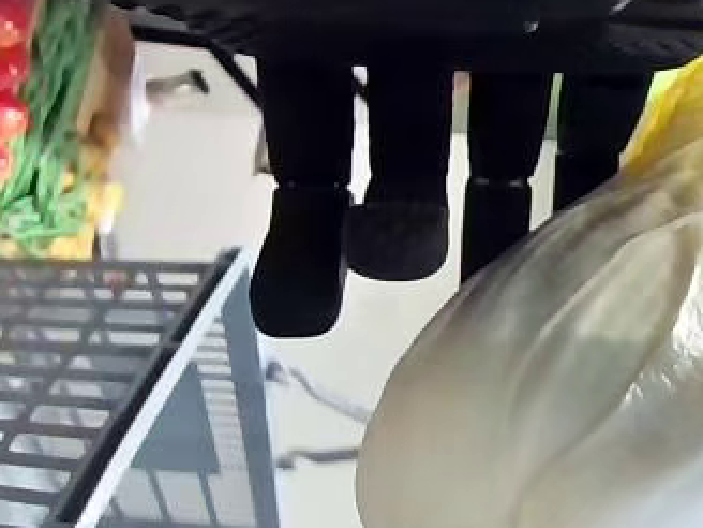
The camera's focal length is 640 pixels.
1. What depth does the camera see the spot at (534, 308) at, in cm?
9.5 centimetres
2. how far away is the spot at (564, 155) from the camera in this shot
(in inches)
5.2 inches
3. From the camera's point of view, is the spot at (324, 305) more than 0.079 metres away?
Yep
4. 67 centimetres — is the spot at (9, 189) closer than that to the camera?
Nope
